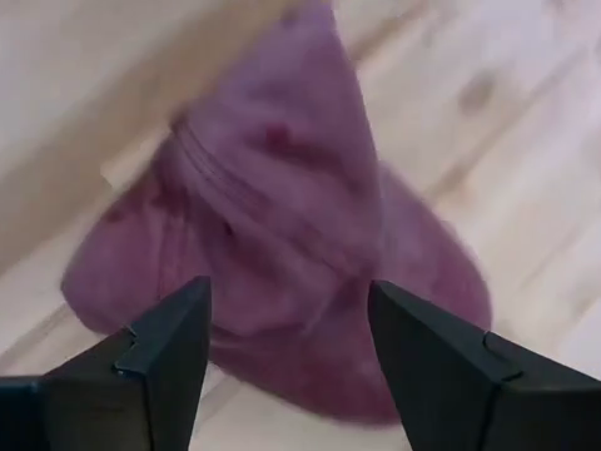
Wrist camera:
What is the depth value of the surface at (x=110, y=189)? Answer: Roughly 21.6 centimetres
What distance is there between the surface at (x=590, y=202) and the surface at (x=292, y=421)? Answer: Roughly 25.2 centimetres
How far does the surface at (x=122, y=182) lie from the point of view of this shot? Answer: Roughly 21.8 centimetres
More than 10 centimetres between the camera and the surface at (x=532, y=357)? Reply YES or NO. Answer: NO
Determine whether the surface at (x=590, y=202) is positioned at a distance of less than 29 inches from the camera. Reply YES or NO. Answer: YES
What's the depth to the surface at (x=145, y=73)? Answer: Roughly 22.9 centimetres
